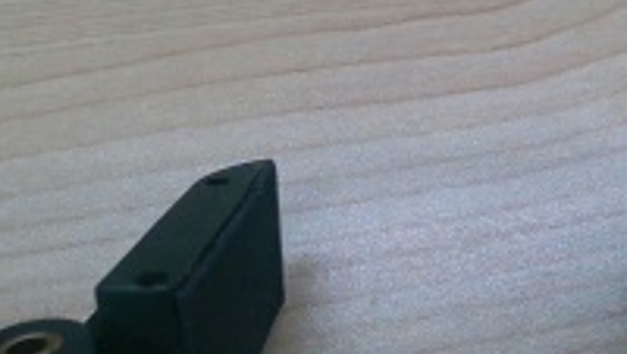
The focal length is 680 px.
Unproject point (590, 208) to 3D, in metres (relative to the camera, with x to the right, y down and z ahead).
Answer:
(0.048, 0.005, 0.111)

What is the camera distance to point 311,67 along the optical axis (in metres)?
0.13

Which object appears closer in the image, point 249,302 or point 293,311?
point 249,302

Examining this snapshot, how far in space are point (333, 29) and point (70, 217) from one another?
0.06 m

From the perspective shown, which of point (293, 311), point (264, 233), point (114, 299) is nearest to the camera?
point (114, 299)

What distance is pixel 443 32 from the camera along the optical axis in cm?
13.2

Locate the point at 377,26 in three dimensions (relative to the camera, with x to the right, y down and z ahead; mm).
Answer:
(13, -30, 135)

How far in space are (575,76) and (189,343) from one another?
0.09m

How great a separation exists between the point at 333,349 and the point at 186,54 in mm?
65

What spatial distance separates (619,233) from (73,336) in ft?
0.28

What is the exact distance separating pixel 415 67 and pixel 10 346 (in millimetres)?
86

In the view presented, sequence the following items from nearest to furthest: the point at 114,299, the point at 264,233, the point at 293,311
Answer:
the point at 114,299
the point at 264,233
the point at 293,311

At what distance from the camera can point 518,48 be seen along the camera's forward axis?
0.13 meters

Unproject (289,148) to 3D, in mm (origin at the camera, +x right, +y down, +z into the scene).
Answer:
(-4, -5, 124)

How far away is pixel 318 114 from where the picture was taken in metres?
0.13

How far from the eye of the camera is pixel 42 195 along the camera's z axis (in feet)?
0.41

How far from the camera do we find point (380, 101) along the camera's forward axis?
0.13 metres

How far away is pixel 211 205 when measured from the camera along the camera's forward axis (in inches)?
3.26

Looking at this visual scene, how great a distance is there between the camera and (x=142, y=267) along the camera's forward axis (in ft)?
0.23

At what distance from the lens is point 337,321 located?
108 millimetres

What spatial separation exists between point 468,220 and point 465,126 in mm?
19

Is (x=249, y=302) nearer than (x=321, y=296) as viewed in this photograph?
Yes
